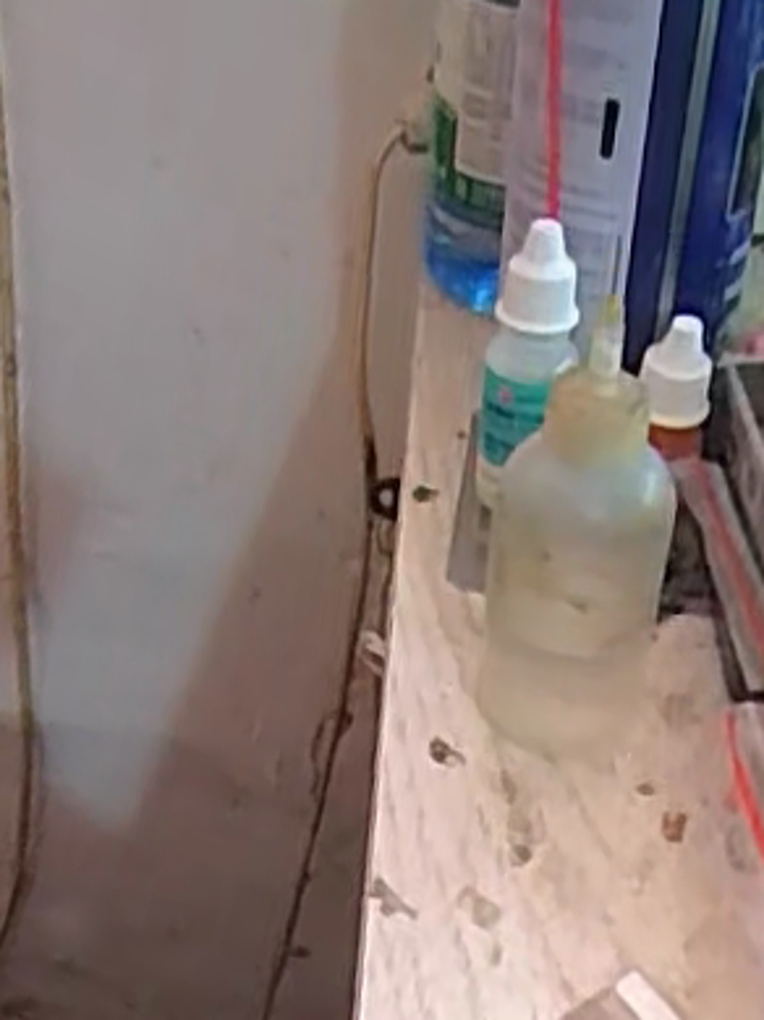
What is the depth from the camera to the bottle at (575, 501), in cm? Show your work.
Edge pixels: (613, 296), (530, 752)
Real span parallel to the image plane ≈ 9.3 cm
Span in the image = √((613 - 530)² + (752 - 296)²) = 463 px
Focal length ≈ 1530 px
Distance = focal length × real span / span in the image = 1530 × 9.3 / 463 = 30.7 cm
